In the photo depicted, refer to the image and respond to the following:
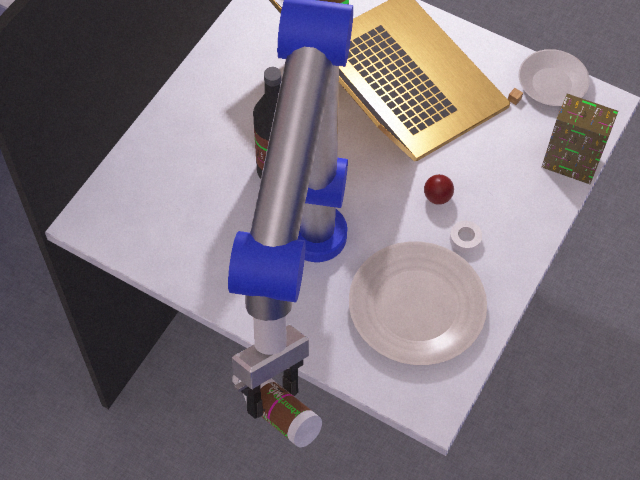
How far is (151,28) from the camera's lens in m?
2.244

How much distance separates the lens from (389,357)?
2.094m

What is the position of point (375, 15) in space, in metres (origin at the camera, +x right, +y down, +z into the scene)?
(0.117, -0.472, 2.490)

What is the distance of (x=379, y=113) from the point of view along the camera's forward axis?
2365mm

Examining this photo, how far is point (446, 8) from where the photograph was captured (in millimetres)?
3656

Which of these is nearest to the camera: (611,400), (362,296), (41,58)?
(41,58)

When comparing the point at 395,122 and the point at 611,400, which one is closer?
the point at 395,122

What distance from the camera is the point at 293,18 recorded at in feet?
5.264

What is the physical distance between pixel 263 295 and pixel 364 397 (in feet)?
1.693

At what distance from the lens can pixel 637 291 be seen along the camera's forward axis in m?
3.175

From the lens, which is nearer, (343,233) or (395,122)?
(343,233)

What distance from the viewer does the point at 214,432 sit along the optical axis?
2.964 metres

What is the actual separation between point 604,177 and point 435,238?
127.5 cm

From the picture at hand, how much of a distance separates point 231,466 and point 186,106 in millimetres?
988

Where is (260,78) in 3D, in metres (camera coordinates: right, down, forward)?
(-0.122, -0.330, 2.419)

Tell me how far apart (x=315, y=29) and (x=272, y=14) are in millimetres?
927

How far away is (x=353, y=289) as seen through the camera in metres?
2.161
